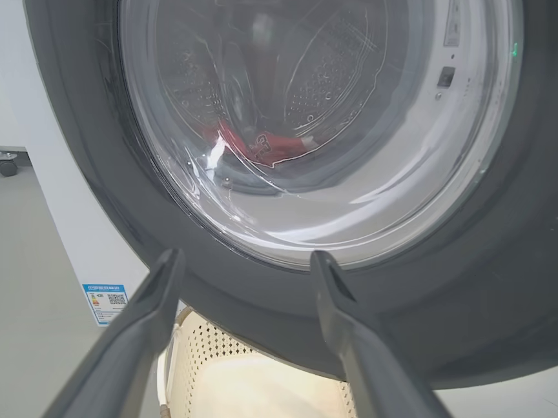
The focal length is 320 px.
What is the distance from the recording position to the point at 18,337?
0.500 metres

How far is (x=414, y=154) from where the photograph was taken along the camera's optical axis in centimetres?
40.3

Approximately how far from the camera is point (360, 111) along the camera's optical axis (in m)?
0.386

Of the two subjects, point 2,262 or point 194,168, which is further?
point 2,262

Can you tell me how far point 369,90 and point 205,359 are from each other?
457 millimetres

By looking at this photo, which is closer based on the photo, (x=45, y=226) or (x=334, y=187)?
(x=334, y=187)

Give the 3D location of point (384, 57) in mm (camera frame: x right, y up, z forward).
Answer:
(116, 166, 353)

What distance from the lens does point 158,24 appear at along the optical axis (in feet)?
0.983

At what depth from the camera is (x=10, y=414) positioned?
40.6 cm

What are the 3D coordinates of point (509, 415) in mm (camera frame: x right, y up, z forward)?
(362, -324, 503)

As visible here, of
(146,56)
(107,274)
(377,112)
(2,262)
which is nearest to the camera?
(146,56)

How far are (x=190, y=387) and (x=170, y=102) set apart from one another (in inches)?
15.62

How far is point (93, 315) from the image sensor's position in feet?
1.646

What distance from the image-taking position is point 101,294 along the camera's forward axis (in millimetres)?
472

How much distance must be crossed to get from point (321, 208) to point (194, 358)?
29.5 centimetres

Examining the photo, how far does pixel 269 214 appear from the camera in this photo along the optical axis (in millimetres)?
433

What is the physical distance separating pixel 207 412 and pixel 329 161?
1.298ft

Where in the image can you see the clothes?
(266, 145)
